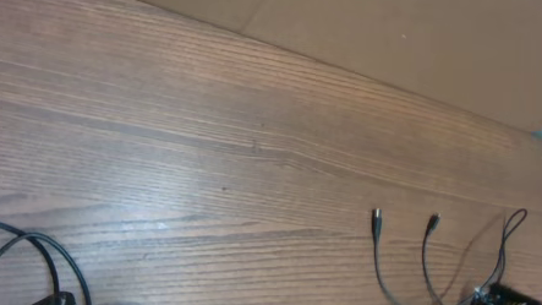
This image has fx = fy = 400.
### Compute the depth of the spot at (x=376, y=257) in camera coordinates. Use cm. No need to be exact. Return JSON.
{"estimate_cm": 58}

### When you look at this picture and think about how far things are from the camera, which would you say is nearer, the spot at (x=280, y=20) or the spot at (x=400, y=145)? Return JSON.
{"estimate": "spot at (x=280, y=20)"}

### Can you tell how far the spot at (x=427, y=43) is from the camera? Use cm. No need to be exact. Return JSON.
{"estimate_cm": 56}

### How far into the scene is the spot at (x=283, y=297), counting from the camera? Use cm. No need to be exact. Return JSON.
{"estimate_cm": 50}

